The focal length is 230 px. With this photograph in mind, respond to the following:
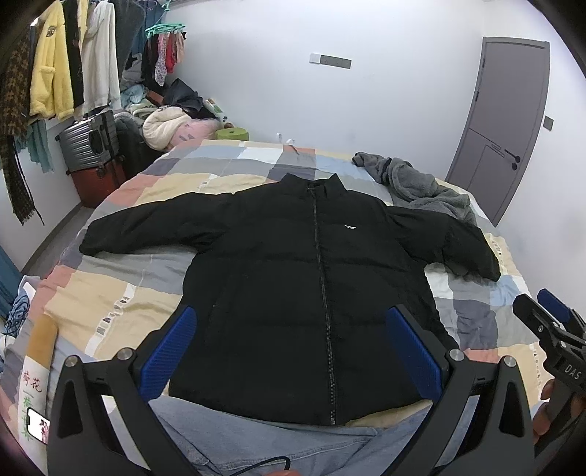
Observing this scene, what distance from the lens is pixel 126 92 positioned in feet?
3.923

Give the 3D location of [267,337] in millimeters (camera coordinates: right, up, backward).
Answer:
(-38, -157, -348)

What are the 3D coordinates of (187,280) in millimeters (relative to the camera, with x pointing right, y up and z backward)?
(-216, -81, -436)

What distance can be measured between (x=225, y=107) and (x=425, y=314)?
2.139 meters

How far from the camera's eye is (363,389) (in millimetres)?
280

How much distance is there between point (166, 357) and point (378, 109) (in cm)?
212.0

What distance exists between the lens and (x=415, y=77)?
4.333ft

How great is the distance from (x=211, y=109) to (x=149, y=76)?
2.268 feet

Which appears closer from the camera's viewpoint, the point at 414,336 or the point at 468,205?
the point at 414,336

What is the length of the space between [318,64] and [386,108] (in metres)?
0.698

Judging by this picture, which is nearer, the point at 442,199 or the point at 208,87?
the point at 442,199

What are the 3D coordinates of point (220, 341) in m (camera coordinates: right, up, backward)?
(-0.117, -0.166, -0.338)

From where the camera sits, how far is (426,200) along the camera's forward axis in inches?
27.46

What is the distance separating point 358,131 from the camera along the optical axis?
1790mm

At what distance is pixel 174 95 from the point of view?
1.423 meters

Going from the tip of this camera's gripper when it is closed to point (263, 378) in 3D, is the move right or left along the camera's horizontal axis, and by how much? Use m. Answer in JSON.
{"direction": "left", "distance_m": 0.040}

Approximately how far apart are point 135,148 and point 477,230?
216.7cm

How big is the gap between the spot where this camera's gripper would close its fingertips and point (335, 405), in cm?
25.6

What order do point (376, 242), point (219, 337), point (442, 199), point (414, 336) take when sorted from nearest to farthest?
1. point (414, 336)
2. point (219, 337)
3. point (376, 242)
4. point (442, 199)

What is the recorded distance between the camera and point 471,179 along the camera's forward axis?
4.836 feet

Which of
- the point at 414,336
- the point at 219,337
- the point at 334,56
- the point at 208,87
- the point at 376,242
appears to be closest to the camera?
the point at 414,336

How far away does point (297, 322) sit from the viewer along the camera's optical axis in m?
0.372

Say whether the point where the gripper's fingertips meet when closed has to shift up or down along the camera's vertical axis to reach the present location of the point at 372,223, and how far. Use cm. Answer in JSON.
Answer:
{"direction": "up", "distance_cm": 8.7}

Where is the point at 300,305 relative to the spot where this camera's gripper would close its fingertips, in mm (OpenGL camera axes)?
(19, -81, -272)

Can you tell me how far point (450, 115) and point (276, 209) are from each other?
2.054 meters

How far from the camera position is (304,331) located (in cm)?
35.8
